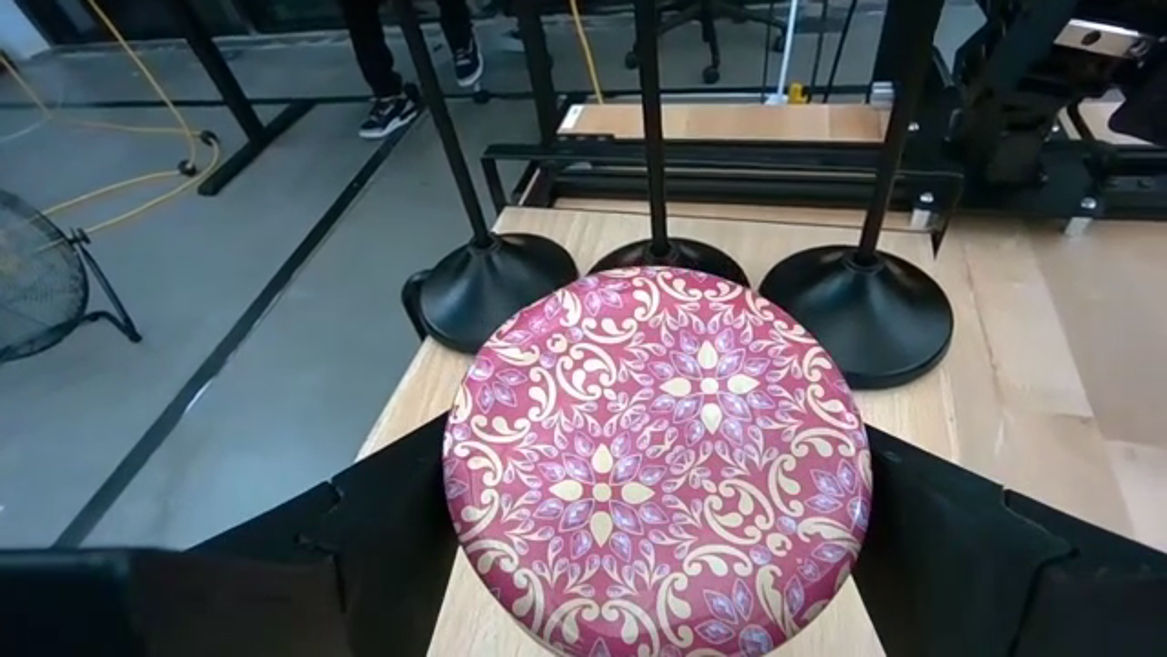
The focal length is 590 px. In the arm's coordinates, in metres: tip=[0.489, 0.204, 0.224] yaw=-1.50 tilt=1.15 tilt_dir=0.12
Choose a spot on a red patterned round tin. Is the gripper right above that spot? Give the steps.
Red patterned round tin: pixel (659, 455)
Where the gripper would land: (643, 437)
Error right in the picture ≈ 0.002 m
Error up in the picture ≈ -0.017 m
Picture right, in the arm's axes = (cos(yaw), sin(yaw)) = (cos(-1.50), sin(-1.50)) = (0.071, -0.997)
Picture up, in the arm's axes = (-sin(yaw), cos(yaw)) = (0.997, 0.071)
Move = error right · picture right + error up · picture up = 0.002 · (0.071, -0.997) + (-0.017) · (0.997, 0.071) = (-0.017, -0.003) m
Target = tip + move = (0.489, 0.204) + (-0.017, -0.003) = (0.472, 0.201) m
Length of the move = √((-0.017)² + (-0.003)²) = 0.017 m
Lined up (within 0.02 m)? 0.017 < 0.02, so yes
